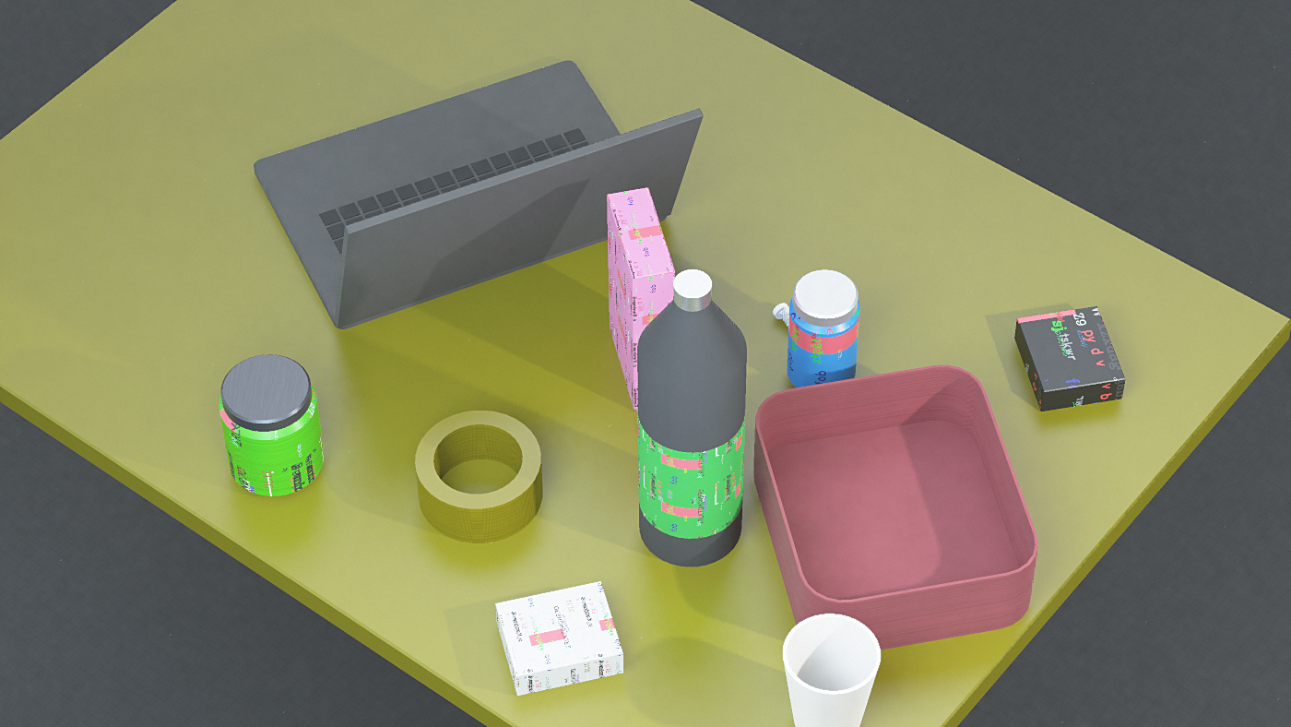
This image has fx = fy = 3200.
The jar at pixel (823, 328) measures 6cm across.
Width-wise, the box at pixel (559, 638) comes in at 9cm.
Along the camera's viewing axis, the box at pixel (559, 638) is 263cm out.
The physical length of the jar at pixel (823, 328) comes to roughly 10cm.
